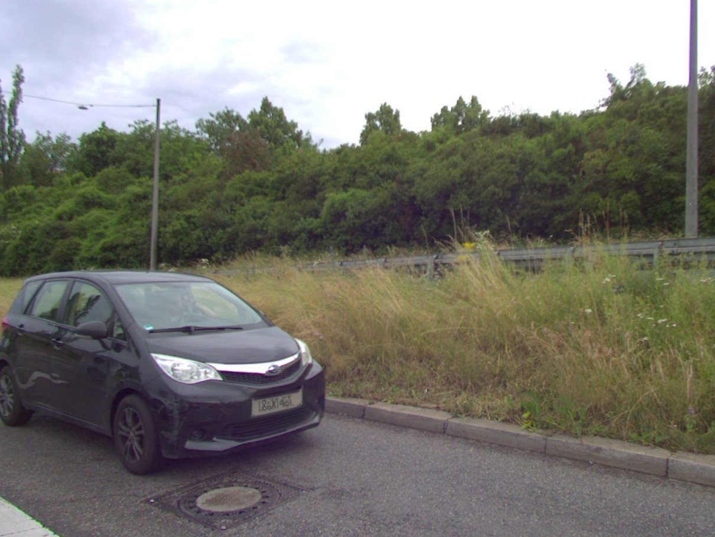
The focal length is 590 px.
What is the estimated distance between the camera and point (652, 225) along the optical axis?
21827 mm

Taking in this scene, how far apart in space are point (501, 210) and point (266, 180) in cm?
1762

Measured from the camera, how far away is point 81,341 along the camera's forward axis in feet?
16.5

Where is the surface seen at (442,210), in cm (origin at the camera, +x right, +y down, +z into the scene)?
(391, -257, 2678)

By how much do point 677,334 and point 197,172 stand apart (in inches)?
1964

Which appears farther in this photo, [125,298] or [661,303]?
[125,298]

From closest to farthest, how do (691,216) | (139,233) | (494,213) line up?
1. (691,216)
2. (494,213)
3. (139,233)

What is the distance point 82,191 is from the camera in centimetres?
5812

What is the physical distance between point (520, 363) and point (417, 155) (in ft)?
98.7

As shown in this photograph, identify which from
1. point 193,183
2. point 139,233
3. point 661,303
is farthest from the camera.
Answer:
point 193,183

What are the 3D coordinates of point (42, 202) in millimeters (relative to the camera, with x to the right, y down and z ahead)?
(-31267, -6402, 59361)

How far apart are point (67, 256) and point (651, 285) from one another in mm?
43553

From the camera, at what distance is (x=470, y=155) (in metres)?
31.7

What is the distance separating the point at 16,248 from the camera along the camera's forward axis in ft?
156

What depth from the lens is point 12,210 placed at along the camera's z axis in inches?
2151

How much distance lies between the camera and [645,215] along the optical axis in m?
22.0

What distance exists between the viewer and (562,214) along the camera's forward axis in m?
23.9

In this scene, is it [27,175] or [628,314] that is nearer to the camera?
[628,314]

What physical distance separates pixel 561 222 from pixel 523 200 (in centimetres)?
213

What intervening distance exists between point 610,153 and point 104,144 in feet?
213

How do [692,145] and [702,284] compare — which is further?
[692,145]

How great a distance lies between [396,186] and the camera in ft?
95.8

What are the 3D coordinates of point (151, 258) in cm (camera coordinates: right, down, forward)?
(-1273, -58, 3685)
